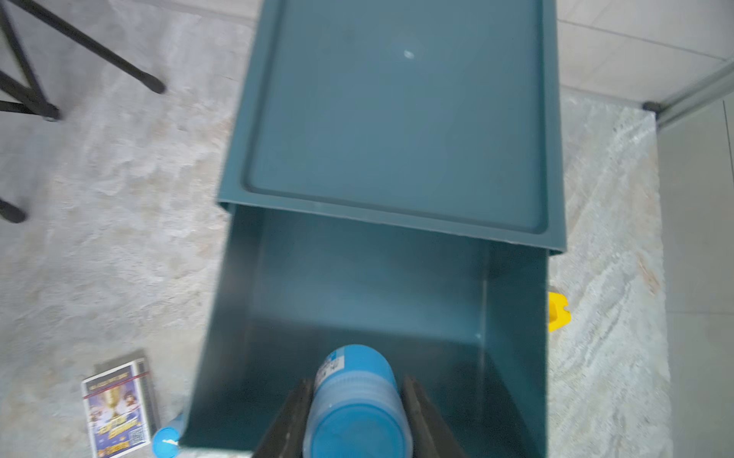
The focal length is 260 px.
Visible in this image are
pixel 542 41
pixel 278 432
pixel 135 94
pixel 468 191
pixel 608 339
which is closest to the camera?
pixel 278 432

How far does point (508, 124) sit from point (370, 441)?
16.9 cm

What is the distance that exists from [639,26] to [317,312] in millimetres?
527

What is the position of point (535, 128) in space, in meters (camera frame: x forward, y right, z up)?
(0.156, 0.108, 0.064)

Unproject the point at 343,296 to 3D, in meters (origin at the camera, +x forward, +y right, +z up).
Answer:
(0.198, -0.010, -0.040)

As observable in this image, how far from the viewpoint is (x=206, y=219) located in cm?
36.5

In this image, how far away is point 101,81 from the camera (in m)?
0.40

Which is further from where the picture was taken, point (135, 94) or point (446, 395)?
point (135, 94)

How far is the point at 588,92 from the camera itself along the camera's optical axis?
43.7 centimetres

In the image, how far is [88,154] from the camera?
37.6cm

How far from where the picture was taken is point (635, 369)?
35.1 centimetres

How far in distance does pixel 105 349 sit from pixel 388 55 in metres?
0.45

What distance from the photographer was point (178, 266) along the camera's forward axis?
34.9 centimetres

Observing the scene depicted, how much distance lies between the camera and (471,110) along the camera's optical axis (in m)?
0.16

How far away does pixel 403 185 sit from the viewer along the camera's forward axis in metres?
0.14

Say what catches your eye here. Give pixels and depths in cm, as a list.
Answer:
- held blue jar (353, 400): 6.8 cm

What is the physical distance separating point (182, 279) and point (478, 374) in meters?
0.36

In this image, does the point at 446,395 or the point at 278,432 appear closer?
the point at 278,432
